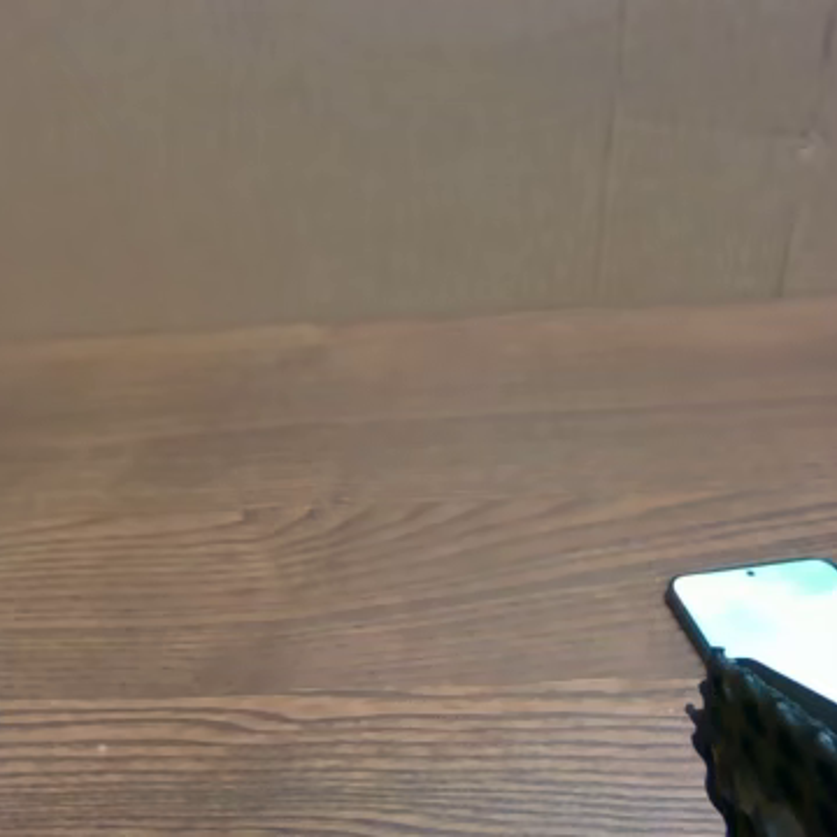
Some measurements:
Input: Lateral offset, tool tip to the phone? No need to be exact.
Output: 179 mm to the right.
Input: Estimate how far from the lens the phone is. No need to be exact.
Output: 308 mm.
